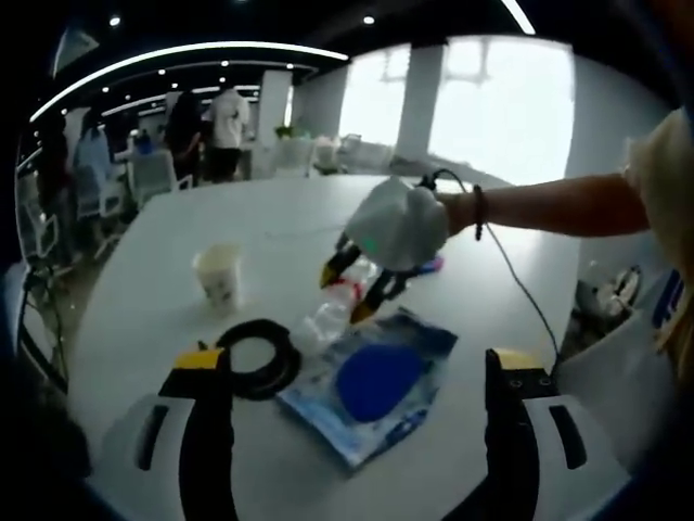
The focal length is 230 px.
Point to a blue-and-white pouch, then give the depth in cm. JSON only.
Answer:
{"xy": [374, 380], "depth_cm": 22.5}

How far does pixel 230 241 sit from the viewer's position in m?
0.456

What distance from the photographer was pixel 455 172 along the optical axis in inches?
93.97

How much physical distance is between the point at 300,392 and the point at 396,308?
0.653 ft

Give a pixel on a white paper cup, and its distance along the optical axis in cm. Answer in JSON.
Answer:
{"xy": [217, 277], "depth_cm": 24.8}

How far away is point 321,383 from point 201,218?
1.876ft

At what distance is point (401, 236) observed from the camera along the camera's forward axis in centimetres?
17.5

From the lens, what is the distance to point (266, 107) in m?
4.235

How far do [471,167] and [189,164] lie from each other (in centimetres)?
302.2

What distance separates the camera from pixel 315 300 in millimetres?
342

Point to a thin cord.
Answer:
[519, 284]

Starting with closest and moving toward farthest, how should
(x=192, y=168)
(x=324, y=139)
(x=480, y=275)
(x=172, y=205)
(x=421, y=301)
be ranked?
(x=421, y=301) < (x=480, y=275) < (x=172, y=205) < (x=192, y=168) < (x=324, y=139)

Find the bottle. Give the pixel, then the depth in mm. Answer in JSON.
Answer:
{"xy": [329, 313], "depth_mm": 270}

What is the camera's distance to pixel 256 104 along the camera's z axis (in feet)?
13.872

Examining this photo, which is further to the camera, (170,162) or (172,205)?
(170,162)

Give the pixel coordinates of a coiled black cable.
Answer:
(258, 358)

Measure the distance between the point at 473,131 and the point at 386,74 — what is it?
1.874m

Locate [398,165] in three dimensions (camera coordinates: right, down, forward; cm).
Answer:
(51.1, -108.0, 260.9)

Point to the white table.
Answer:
[141, 326]

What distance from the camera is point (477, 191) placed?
0.710 ft

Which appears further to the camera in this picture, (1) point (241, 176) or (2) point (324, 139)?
(2) point (324, 139)

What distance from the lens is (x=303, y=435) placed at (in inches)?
6.49

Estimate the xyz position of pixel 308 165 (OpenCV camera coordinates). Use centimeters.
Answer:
(-49.3, -92.6, 222.9)
